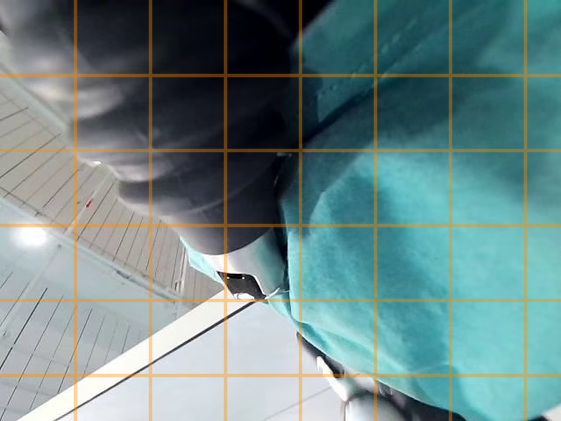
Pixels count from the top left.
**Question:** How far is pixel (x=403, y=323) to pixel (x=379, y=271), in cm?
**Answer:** about 1.9cm

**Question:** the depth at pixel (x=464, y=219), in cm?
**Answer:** about 6.3cm

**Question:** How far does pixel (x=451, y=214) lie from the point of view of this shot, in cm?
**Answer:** about 6.3cm

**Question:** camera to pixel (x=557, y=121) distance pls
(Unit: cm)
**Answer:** about 5.3cm

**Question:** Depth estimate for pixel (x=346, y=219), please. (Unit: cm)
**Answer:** about 7.2cm

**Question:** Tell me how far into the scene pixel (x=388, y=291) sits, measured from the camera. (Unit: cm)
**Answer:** about 7.6cm

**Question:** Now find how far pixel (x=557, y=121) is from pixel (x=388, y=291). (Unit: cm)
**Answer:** about 5.3cm

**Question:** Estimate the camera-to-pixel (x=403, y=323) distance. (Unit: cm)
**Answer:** about 7.9cm

